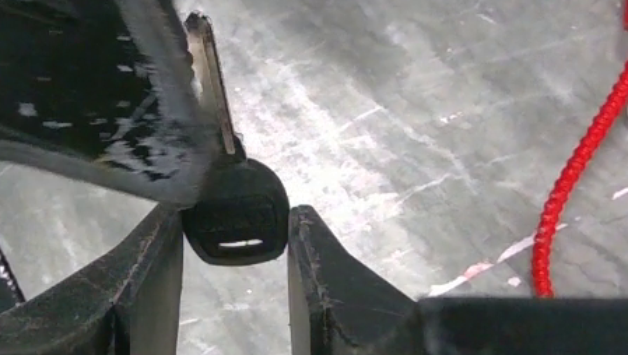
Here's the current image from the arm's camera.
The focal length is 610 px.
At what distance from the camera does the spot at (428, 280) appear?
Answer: The estimated depth of the spot at (428, 280) from the camera is 221 mm.
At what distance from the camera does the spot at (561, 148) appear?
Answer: The estimated depth of the spot at (561, 148) from the camera is 205 mm.
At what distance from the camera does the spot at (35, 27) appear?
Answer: The estimated depth of the spot at (35, 27) from the camera is 81 mm.
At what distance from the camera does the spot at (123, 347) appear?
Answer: The estimated depth of the spot at (123, 347) from the camera is 75 mm.
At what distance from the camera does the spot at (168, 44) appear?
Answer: The estimated depth of the spot at (168, 44) from the camera is 88 mm.
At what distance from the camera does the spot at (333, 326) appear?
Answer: The estimated depth of the spot at (333, 326) from the camera is 71 mm.
